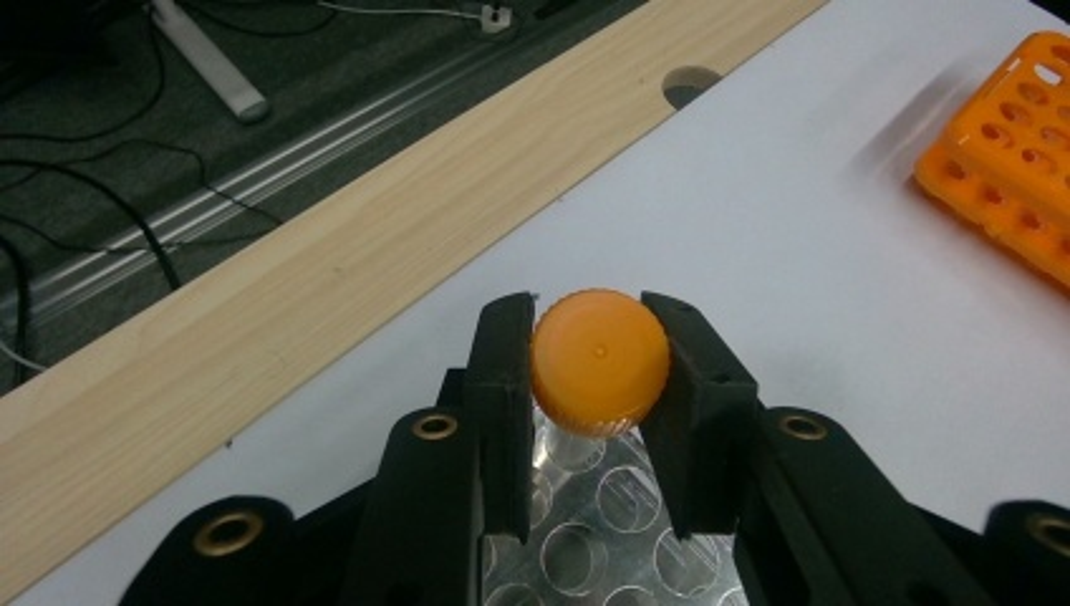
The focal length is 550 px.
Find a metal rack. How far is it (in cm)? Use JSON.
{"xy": [601, 531], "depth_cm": 16.2}
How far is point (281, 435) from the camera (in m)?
0.239
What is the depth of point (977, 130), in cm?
28.0
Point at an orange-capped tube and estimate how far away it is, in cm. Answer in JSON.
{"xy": [599, 362], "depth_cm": 8.3}
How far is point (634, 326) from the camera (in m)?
0.085
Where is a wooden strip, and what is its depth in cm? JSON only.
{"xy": [288, 289], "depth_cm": 29.2}
